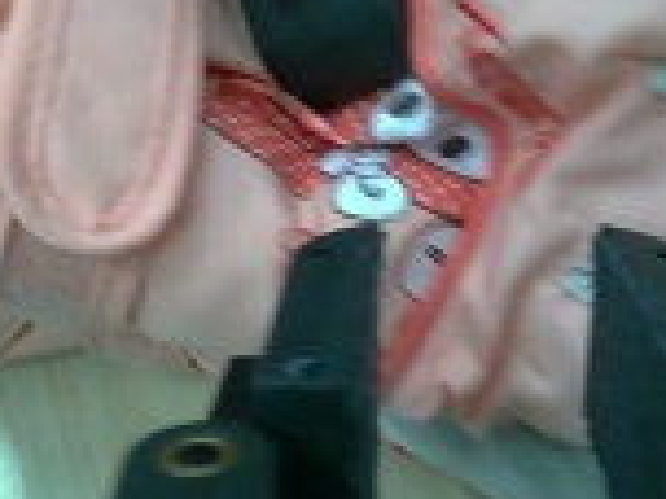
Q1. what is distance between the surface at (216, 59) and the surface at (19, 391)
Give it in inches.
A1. approximately 3.0 inches

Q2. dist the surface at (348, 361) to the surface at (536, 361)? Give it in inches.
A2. approximately 2.2 inches

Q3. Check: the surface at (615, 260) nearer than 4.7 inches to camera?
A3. yep

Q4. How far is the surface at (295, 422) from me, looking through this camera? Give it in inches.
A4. approximately 2.9 inches

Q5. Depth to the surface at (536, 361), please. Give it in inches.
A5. approximately 4.9 inches

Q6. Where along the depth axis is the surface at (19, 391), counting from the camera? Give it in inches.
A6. approximately 6.9 inches

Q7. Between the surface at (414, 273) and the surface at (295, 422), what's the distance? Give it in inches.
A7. approximately 2.3 inches

